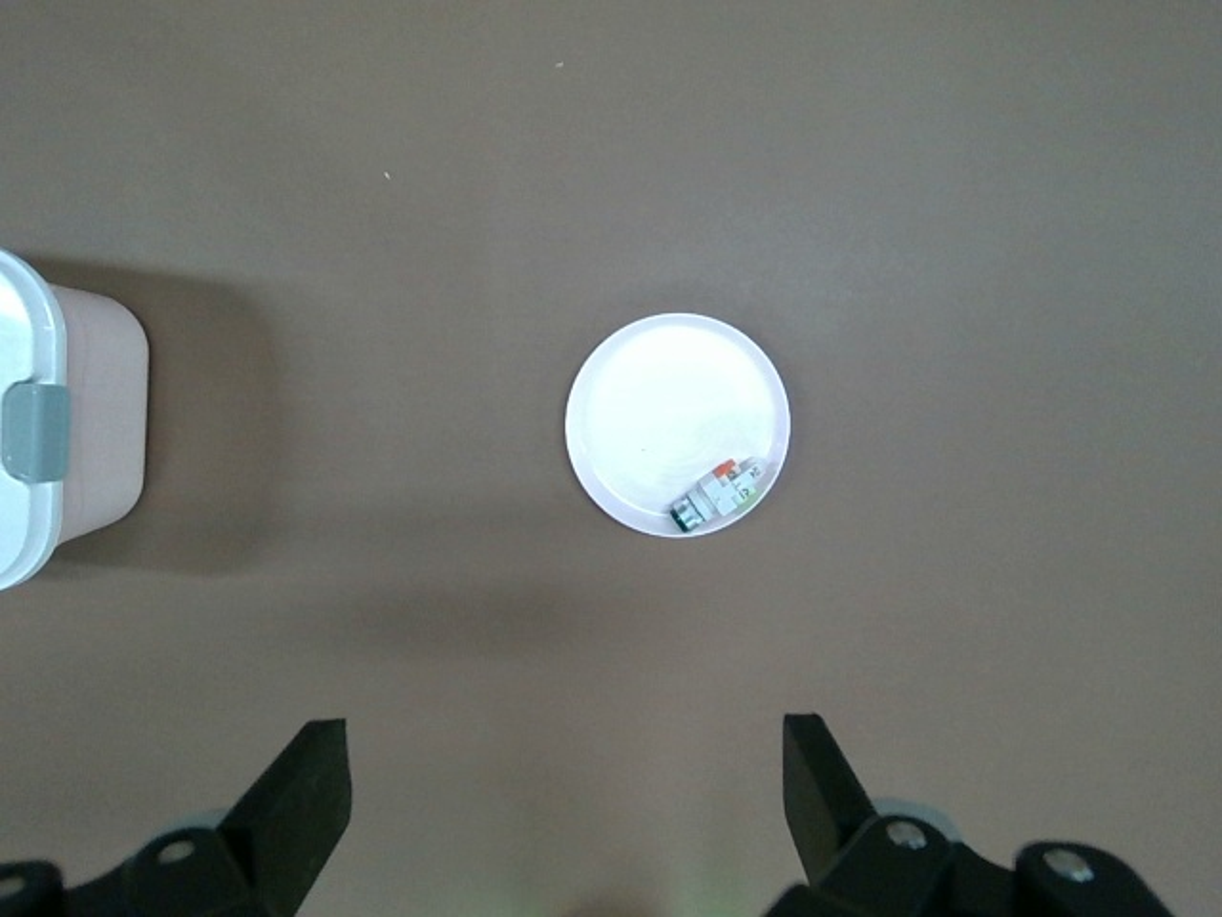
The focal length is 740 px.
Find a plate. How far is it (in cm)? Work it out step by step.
Position in the image: (676, 396)
Endpoints: (566, 425), (789, 425)
Apparent size = 789 - 566 = 223 px
Actual size: about 18.4 cm
Depth = focal length * actual size / apparent size = 740 * 18.4 / 223 = 61.1 cm
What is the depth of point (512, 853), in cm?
67.0
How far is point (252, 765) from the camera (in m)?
0.67
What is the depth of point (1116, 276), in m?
0.60
